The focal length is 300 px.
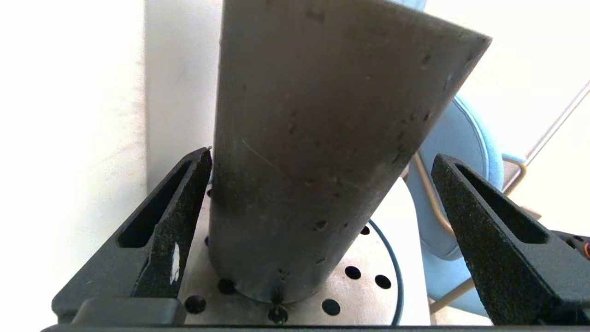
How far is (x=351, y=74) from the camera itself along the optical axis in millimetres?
64

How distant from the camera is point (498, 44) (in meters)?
0.962

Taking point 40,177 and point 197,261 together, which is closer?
point 40,177

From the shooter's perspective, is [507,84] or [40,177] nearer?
[40,177]

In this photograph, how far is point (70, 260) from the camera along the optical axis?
0.369 feet

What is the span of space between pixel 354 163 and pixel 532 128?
1298 mm

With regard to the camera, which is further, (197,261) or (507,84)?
(507,84)

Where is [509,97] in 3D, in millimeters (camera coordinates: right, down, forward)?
(743, -249, 1033)

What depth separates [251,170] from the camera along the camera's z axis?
88 mm

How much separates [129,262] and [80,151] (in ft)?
0.145

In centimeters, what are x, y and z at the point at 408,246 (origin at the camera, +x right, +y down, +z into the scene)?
(9.2, 6.3, 24.5)

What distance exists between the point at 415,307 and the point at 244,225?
0.153 m

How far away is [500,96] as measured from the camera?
1.035 m

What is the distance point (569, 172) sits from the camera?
1.099 meters

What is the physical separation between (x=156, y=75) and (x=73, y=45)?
2.4 centimetres

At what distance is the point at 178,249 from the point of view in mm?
91

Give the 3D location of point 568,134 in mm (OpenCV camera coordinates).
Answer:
(955, -123, 1041)

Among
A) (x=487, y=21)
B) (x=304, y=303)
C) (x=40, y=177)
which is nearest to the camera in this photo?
(x=40, y=177)

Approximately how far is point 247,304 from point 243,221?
4.3cm

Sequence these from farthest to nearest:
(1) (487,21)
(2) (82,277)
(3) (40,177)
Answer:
1. (1) (487,21)
2. (3) (40,177)
3. (2) (82,277)

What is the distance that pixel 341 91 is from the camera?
0.066 metres

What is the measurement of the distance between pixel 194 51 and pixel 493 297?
0.126 meters

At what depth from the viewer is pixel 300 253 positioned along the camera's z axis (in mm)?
103
